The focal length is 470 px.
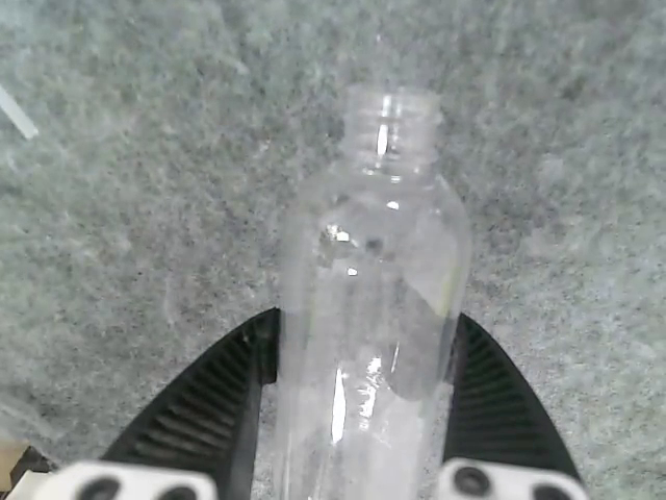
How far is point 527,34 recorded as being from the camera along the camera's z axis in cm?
12.7

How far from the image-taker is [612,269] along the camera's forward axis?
15.6 centimetres

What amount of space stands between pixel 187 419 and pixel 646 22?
15.2 cm

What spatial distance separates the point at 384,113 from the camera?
12.8 cm

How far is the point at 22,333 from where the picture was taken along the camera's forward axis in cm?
15.0

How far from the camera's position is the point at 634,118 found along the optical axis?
138 millimetres

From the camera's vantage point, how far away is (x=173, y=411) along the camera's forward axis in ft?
0.297

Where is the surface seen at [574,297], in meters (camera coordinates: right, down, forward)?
(0.082, 0.017, 0.159)

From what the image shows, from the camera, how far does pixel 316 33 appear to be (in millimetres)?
124

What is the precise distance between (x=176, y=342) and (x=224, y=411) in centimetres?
6.7

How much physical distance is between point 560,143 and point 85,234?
5.59 inches

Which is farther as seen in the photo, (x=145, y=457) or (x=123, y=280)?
(x=123, y=280)

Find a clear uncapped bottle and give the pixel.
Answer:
[383, 229]

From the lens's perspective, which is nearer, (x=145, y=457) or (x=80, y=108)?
(x=145, y=457)

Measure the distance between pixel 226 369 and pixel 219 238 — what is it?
49mm

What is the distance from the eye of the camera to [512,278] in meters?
0.155

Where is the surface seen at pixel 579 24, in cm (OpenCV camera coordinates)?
(6.7, -6.0, 12.7)
